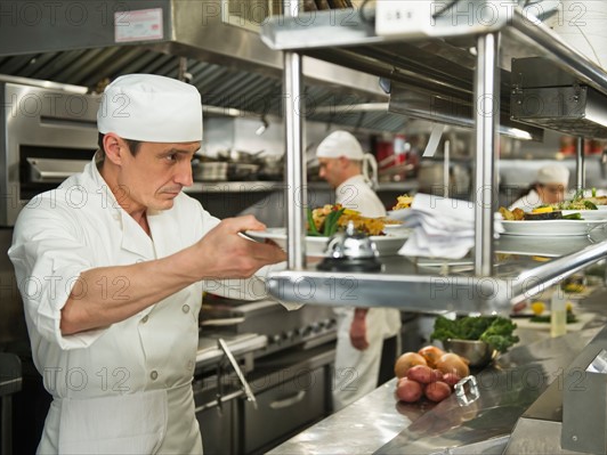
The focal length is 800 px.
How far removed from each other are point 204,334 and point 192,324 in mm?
1672

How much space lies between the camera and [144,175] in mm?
2309

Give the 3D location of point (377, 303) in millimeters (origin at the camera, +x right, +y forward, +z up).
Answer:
(112, 1216, -117)

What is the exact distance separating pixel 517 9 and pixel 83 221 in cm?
157

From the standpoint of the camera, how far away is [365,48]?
1.38 m

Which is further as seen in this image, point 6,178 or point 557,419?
point 6,178

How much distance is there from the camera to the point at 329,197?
7002 mm

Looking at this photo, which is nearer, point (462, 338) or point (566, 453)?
point (566, 453)

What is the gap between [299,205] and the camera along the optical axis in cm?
132

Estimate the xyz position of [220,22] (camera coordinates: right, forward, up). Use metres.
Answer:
(-0.30, 2.86, 0.73)

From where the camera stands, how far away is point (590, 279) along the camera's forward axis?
6.75 meters

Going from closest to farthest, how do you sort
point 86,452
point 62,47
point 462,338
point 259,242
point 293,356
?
1. point 259,242
2. point 86,452
3. point 62,47
4. point 462,338
5. point 293,356

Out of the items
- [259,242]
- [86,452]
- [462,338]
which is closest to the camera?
[259,242]

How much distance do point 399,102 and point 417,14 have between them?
41.3 inches

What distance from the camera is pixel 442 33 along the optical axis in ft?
3.73

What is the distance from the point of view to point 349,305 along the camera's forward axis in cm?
123

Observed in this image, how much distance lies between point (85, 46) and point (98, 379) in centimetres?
120

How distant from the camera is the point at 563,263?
1318mm

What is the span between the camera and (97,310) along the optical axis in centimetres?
189

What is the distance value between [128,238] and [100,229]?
0.09 metres

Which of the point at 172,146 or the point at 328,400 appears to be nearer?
the point at 172,146

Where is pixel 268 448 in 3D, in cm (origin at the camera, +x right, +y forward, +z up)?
(-20, 455, -126)

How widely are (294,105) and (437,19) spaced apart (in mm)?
272
